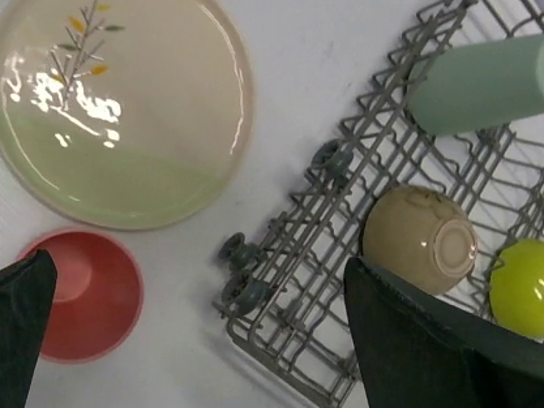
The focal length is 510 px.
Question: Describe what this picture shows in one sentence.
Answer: A plate with a leaf sprig design and a red bowl or cup sit on a white surface beside a grey dish rack holding a pale green cup, a tan bowl and a yellow-green item, with dark gripper fingers at the bottom edge.

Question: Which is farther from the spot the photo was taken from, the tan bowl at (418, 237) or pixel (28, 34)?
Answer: The more distant is the tan bowl at (418, 237).

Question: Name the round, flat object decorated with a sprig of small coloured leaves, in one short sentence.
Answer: It is a plate.

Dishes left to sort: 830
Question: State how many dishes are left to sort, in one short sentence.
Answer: There are 830 dishes left to sort.

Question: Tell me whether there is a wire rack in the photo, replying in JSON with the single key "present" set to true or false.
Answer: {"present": true}

